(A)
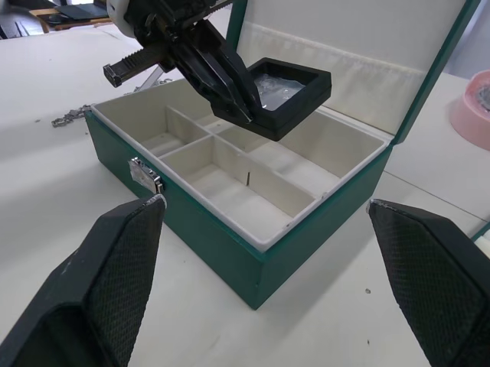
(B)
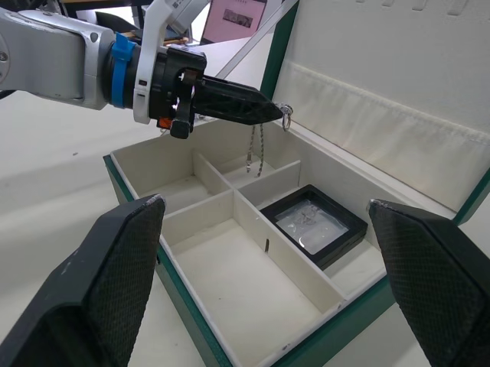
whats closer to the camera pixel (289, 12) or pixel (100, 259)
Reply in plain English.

Should be pixel (100, 259).

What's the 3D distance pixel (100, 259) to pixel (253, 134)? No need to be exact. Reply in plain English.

299 mm

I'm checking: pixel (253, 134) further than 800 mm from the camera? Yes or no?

No

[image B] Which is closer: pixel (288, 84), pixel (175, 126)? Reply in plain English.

Pretty sure it's pixel (175, 126).

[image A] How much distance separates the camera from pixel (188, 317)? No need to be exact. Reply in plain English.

Looks like 193 mm.

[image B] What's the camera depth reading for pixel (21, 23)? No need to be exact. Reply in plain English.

I'd say 192 mm.

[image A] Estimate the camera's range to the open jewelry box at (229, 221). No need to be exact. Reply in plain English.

Approximately 179 mm.

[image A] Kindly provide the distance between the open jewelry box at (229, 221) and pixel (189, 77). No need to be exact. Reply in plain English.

Somewhere around 103 mm.

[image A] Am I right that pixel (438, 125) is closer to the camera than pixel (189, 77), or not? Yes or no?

No

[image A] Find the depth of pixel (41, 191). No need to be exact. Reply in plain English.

It's 273 mm away.

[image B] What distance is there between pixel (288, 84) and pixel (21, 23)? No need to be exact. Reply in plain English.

The distance is about 234 mm.

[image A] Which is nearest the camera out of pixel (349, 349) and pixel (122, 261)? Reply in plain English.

That would be pixel (122, 261).

